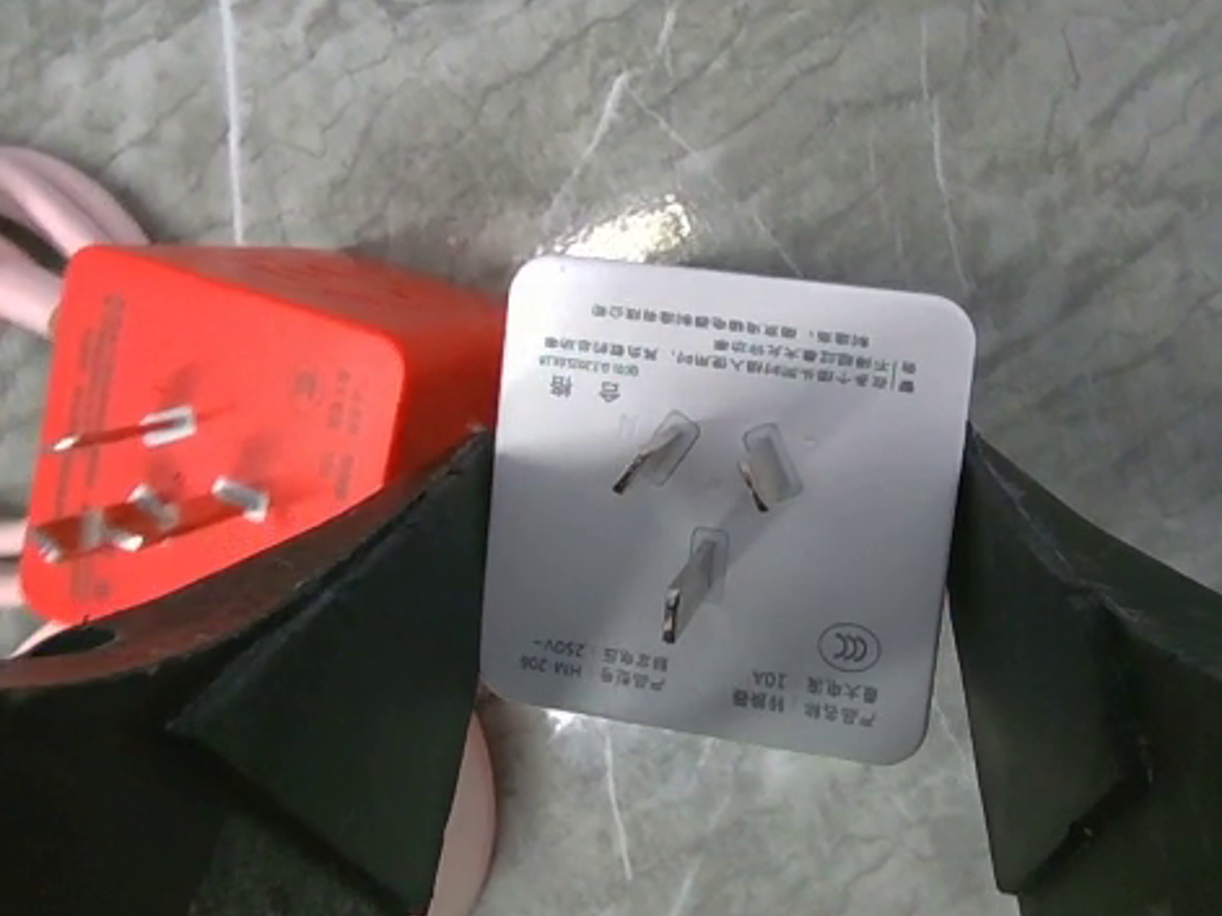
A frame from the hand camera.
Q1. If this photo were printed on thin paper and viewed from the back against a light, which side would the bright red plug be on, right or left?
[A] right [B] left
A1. A

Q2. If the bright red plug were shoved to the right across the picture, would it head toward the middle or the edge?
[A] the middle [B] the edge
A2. A

